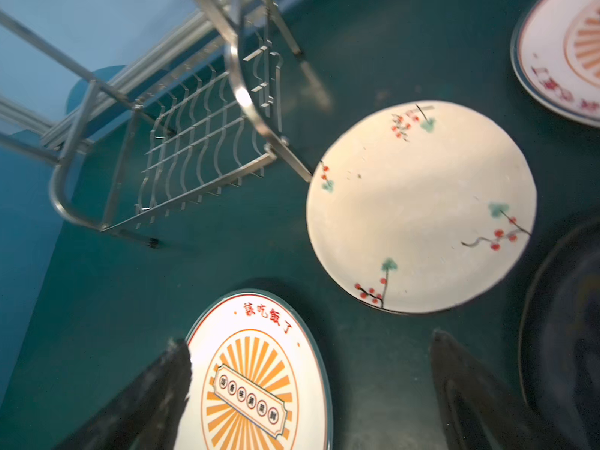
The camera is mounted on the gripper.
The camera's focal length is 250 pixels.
1. If I drew a straight line from the surface at x=125, y=264 to the surface at x=429, y=73, how long would it be in centimetres? Reply in plain English.
It's about 55.6 centimeters.
2. Work out how far the surface at x=374, y=366 is from the camera's viewpoint. Measure in centimetres. Reply in plain English.
I'd say 23.0 centimeters.
3. Find the real distance, not the image one, between the surface at x=250, y=207 and the surface at x=123, y=324. Measure in centimetres. Reply in plain English.
Just about 27.9 centimeters.
4. Tell me the distance from the camera to the surface at x=358, y=354. Measure in centimetres. Reply in plain English.
Roughly 24.0 centimeters.
5. I'd like to know the distance between the surface at x=446, y=405 and the surface at x=374, y=366. Measure in centimetres. Reply in plain English.
Estimated: 15.4 centimeters.
6. Which is the closer of the two, the surface at x=446, y=405 or the surface at x=123, y=324? Reply in plain English.
The surface at x=446, y=405, by the look of it.
7. Estimate the camera's range to the surface at x=250, y=207. Measure in centimetres. Reply in plain English.
I'd estimate 35.9 centimeters.
8. From where this photo was taken, how far away is the surface at x=429, y=73 in centimetres? Reply in plain English.
Maybe 28.8 centimeters.
